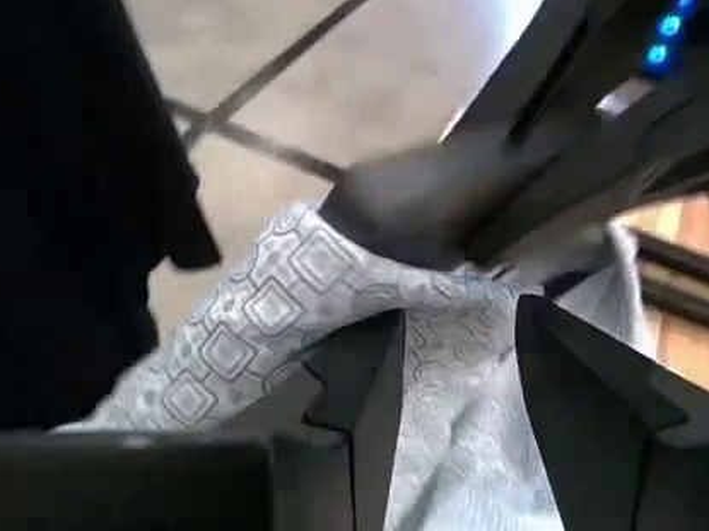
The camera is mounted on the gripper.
1. Along the approach axis only, how far from the fingertips to the black fabric at (31, 183), in cm?
16.0 centimetres more.
2. How much do the fingers need to go left or right to get in line with the black fabric at (31, 183), in cm?
Approximately 19.6 centimetres left.
